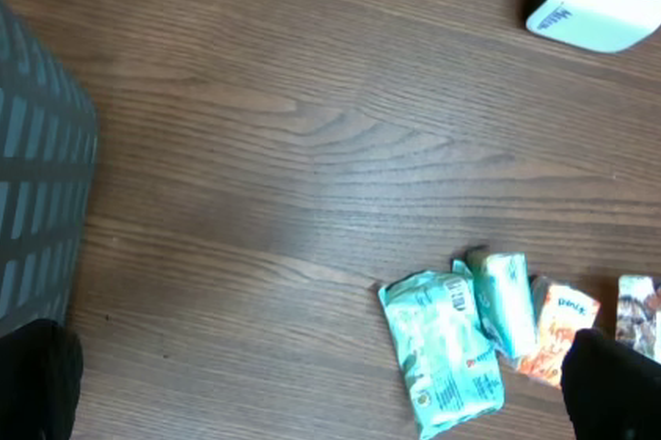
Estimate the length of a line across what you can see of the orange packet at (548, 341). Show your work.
True size ≈ 7.4 cm
Edge pixels: (535, 376), (569, 287)
Size in pixels = √((569 - 535)² + (376 - 287)²) = 95 px
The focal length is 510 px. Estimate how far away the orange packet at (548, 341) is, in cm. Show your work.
Distance = focal length · true size / size in pixels = 510 · 7.4 / 95 = 39.7 cm
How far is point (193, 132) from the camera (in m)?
0.399
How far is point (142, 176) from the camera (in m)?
0.394
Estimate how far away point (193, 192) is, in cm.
39.8
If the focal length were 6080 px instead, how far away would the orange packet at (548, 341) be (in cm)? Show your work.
Distance = focal length · true size / size in pixels = 6080 · 7.4 / 95 = 473.6 cm
